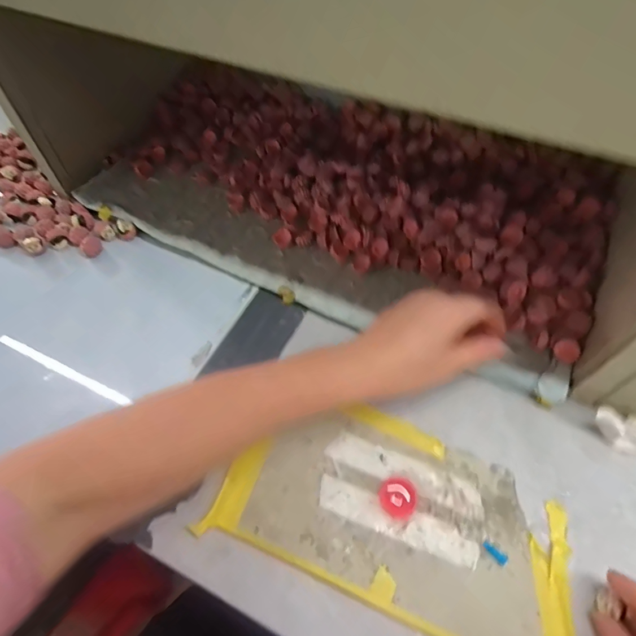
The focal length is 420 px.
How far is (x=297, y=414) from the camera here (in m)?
0.276

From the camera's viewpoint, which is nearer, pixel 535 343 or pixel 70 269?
pixel 535 343

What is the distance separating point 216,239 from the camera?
0.447 meters

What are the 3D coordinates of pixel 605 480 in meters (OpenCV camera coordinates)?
(0.221, 0.125, 0.320)

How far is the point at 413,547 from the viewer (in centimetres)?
29.1

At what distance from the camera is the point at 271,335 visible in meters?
0.389

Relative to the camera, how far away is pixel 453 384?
0.355 metres

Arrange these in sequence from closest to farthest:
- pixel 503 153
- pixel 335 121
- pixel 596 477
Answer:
1. pixel 596 477
2. pixel 503 153
3. pixel 335 121

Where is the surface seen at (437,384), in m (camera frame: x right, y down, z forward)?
(0.092, 0.051, 0.322)

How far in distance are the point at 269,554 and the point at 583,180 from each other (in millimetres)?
478

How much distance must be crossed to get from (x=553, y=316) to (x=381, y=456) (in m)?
0.192

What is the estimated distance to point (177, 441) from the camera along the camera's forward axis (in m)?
0.238

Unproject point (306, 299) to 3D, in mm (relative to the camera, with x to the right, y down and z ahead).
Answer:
(-10, -17, 395)

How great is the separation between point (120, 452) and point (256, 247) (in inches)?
10.30

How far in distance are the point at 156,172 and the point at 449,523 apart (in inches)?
18.99

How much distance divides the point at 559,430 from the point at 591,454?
0.028m

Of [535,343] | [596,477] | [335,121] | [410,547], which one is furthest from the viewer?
[335,121]

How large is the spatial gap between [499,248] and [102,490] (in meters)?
0.358

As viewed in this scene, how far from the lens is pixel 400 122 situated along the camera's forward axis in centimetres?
51.9

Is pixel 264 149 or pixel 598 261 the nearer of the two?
pixel 598 261

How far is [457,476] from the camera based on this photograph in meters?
0.316

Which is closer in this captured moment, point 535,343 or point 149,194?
point 535,343

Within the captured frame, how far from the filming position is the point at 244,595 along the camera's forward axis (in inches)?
10.83
